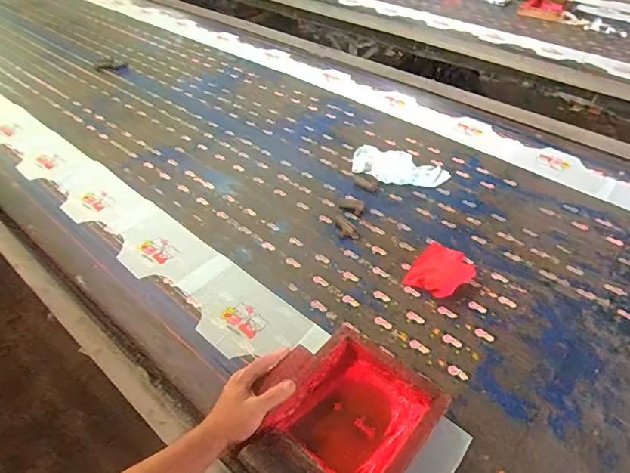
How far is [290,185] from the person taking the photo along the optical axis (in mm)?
1147

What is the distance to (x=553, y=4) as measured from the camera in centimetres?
236.7

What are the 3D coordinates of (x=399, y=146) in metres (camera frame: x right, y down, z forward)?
(0.248, -0.261, 1.276)

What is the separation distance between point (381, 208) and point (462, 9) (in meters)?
1.825

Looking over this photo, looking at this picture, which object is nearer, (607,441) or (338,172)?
(607,441)

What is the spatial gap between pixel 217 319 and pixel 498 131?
3.405ft

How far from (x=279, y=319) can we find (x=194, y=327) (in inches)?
6.41

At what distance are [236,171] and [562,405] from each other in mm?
896

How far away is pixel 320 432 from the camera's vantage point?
2.216ft

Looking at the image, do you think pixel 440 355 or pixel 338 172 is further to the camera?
pixel 338 172

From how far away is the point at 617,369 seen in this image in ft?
2.500

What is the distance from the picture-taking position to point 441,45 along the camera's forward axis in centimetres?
211.2

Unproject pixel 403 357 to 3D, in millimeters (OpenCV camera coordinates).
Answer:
(155, 212, 766)

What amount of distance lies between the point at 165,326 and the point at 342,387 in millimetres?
357

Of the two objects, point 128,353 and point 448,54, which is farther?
point 448,54

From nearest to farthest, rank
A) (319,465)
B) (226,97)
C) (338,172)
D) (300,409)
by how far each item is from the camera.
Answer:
1. (319,465)
2. (300,409)
3. (338,172)
4. (226,97)

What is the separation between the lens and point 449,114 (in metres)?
1.444

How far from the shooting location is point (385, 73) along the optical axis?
5.455 feet

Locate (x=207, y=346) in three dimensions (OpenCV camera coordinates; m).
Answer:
(-0.197, 0.201, 0.800)

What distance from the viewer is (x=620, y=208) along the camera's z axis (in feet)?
3.541

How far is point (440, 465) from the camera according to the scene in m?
0.636

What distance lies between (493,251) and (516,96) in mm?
1283

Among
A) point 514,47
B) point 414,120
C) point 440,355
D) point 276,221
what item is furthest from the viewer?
point 514,47
